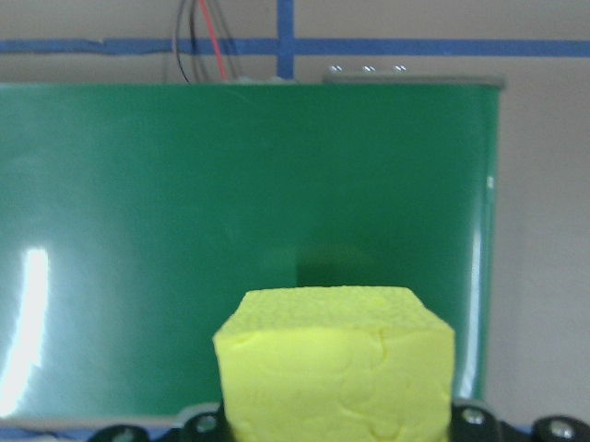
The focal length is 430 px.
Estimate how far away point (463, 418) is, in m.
0.110
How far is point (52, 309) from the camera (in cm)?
18.6
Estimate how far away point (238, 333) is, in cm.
10.8
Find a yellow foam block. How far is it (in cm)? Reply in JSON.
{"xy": [324, 364], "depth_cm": 10.8}
